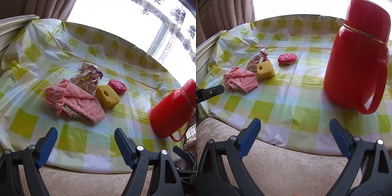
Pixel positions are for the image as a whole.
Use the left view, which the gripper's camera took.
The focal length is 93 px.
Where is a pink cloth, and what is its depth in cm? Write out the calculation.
Location: (75, 101)
Opposite edges: (46, 88), (100, 120)
Apparent size = √((100 − 46)² + (120 − 88)²) = 63 px
Real size ≈ 14.2 cm
Distance from the camera = focal length × real size / apparent size = 93 × 14.2 / 63 = 21.0 cm
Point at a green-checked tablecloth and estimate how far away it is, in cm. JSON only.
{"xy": [72, 140], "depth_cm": 17.7}
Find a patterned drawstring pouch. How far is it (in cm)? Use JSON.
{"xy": [93, 85], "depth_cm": 26.4}
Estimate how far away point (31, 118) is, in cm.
17.6
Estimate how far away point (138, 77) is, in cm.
45.9
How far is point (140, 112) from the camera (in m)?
0.287
